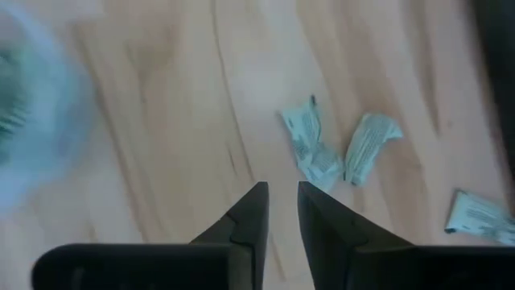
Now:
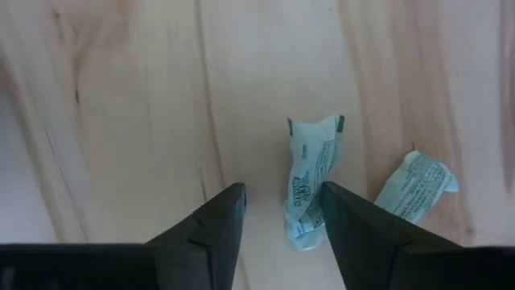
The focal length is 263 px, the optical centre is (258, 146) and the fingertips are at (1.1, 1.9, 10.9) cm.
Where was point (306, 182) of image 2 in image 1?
[302, 143]
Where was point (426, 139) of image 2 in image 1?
[373, 101]
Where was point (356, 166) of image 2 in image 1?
[331, 125]
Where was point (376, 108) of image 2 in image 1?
[336, 87]
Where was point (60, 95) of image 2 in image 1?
[132, 101]
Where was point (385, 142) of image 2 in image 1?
[346, 107]
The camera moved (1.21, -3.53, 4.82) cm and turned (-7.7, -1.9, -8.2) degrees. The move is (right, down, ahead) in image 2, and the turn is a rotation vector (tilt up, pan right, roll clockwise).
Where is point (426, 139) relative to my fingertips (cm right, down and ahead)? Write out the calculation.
In image 1: (373, 101)
Lens distortion: small
Without the rotation = (373, 101) rotated by (7.7, 1.9, 8.2) degrees = (395, 81)
Parallax in y = 81 - 139 = -58 px
Pixels from centre = 81 - 146 = -65 px
Depth = (focal length * move down - pixels from centre * move ahead) / parallax = (263 * (-3.53) - (-65) * 4.82) / (-58) = (-928.39 - (-313.3)) / (-58) = -615.09 / (-58) = 10.6 cm
Right of the camera = (x - centre x) * depth / focal length = (426 - 258) * 10.6 / 263 = 6.8 cm
Down from the camera = (y - centre y) * depth / focal length = (139 - 146) * 10.6 / 263 = -0.3 cm
Offset = (right, down, depth) - fingertips = (6.8, -0.3, 10.6) - (1.1, 1.9, 10.9) = (5.7, -2.2, -0.3) cm
Would closing now pinch that exact spot? no
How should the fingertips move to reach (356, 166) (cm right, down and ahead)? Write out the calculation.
In image 1: (331, 125)
Lens distortion: small
Without the rotation = (331, 125) rotated by (7.7, 1.9, 8.2) degrees = (347, 100)
Parallax in y = 100 - 166 = -66 px
Pixels from centre = 100 - 146 = -46 px
Depth = (focal length * move down - pixels from centre * move ahead) / parallax = (263 * (-3.53) - (-46) * 4.82) / (-66) = (-928.39 - (-221.72)) / (-66) = -706.67 / (-66) = 10.7 cm
Right of the camera = (x - centre x) * depth / focal length = (356 - 258) * 10.7 / 263 = 4.0 cm
Down from the camera = (y - centre y) * depth / focal length = (166 - 146) * 10.7 / 263 = 0.8 cm
Offset = (right, down, depth) - fingertips = (4.0, 0.8, 10.7) - (1.1, 1.9, 10.9) = (2.9, -1.1, -0.2) cm
Would closing now pinch that exact spot? maybe
